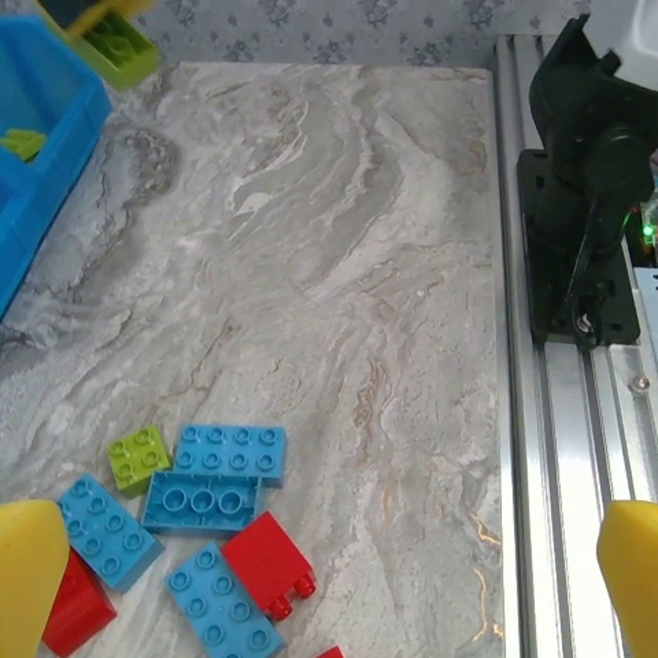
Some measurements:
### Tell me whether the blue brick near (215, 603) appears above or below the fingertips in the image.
In the image, the blue brick near (215, 603) is below the fingertips.

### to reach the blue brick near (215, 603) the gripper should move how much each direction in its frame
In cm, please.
Go 5.7 cm to the left, 17.1 cm down and 11.6 cm forward.

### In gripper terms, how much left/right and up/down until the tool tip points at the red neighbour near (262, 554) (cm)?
Translate 3.3 cm to the left and 14.9 cm down.

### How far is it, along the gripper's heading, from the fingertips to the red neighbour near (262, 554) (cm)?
Around 12.8 cm forward.

